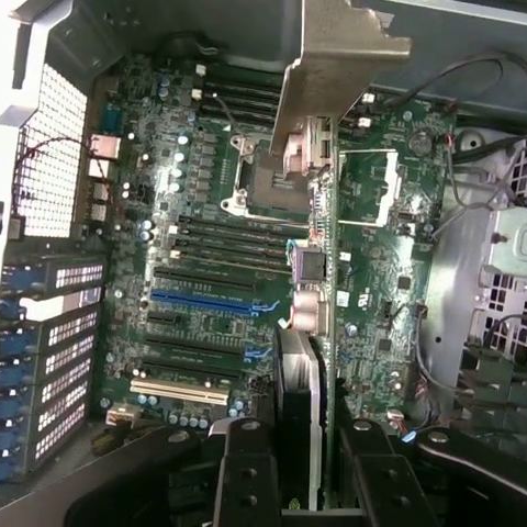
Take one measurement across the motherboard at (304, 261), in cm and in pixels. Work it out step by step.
Physical size ≈ 29.6 cm
Edge pixels: (95, 235), (427, 277)
Apparent size = √((427 - 95)² + (277 - 235)²) = 335 px
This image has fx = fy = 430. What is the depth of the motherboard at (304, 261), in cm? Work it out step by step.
Depth = focal length · physical size / apparent size = 430 · 29.6 / 335 = 38.0 cm
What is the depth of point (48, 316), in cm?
28.7
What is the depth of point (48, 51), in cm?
25.2
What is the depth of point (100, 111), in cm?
36.2
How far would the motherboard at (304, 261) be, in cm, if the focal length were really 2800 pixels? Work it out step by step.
Depth = focal length · physical size / apparent size = 2800 · 29.6 / 335 = 247.4 cm
